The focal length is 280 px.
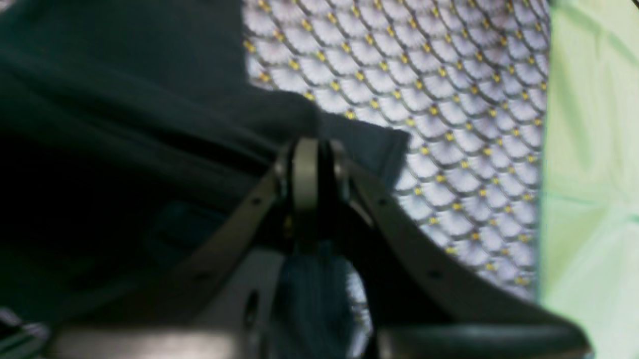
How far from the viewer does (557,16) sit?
32.8 cm

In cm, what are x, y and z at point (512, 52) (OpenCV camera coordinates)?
(20.9, -13.8, 29.6)

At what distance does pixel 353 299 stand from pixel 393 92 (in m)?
0.178

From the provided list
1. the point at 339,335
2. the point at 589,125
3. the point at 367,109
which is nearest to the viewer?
the point at 339,335

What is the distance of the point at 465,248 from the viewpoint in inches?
9.65

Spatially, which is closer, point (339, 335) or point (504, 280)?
point (339, 335)

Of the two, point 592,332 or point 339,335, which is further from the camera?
point 592,332

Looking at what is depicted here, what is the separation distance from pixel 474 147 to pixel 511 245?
100mm

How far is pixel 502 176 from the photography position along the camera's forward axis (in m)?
0.267

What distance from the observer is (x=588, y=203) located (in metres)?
0.303

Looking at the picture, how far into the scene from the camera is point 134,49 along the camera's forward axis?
7.06 inches

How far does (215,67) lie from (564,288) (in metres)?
0.383

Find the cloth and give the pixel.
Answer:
(124, 99)

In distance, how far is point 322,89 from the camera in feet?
0.752

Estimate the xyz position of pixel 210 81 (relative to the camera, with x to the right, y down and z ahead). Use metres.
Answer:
(-0.075, -0.068, 0.191)

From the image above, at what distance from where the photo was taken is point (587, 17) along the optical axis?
34.6cm

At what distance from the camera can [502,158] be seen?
27.1 centimetres

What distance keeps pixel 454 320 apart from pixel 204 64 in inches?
8.16
